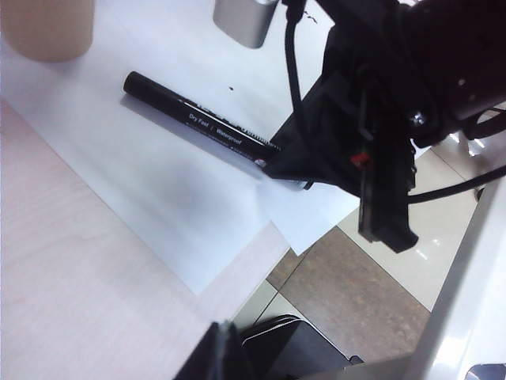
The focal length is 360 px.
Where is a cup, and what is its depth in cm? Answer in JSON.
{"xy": [48, 27], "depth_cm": 20.0}
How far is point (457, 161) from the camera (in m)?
1.459
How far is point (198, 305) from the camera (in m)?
0.197
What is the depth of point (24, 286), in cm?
17.3
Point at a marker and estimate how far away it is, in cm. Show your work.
Position in the image: (190, 119)
Opposite edges: (126, 80), (269, 156)
Size in pixels = √((269 - 126)² + (156 - 80)²) = 162 px
Physical size ≈ 10.3 cm
Depth = focal length · physical size / size in pixels = 360 · 10.3 / 162 = 22.9 cm
